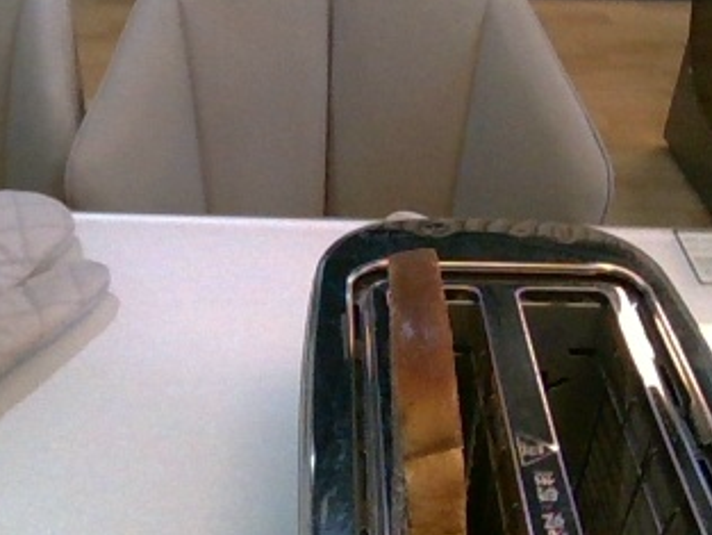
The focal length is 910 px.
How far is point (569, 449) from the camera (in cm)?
40.3
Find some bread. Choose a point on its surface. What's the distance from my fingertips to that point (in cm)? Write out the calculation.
Where the fingertips would meet: at (341, 425), depth ≈ 10.0 cm
Bread: at (424, 372), depth ≈ 28.6 cm
Forward = object depth − fingertip depth = 28.6 − 10.0 = 18.6 cm
Right of the fingertips ≈ 4.1 cm
Down from the fingertips ≈ 2.5 cm
Straight-line distance = √(forward² + right² + down²) = √(18.6² + 4.1² + 2.5²) = 19.2 cm
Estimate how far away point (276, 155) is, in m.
0.908
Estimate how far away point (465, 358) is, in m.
0.391
